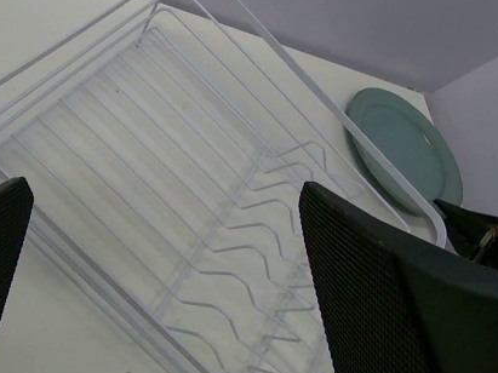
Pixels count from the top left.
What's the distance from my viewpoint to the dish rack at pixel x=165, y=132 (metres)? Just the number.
0.506
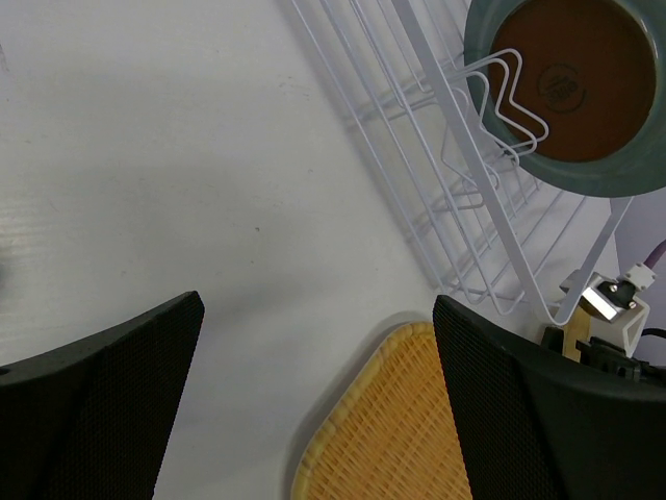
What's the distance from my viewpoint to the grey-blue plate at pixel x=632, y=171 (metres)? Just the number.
0.307
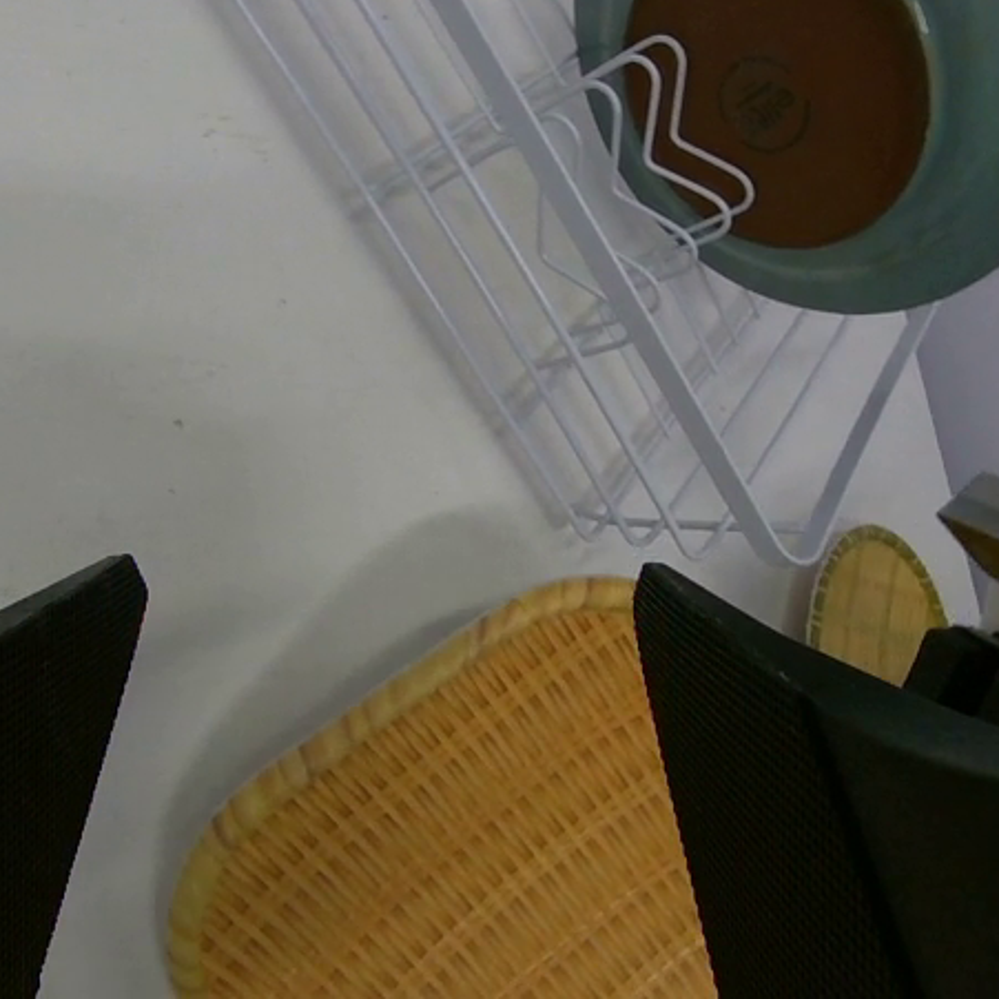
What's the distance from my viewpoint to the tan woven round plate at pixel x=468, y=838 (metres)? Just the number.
0.308
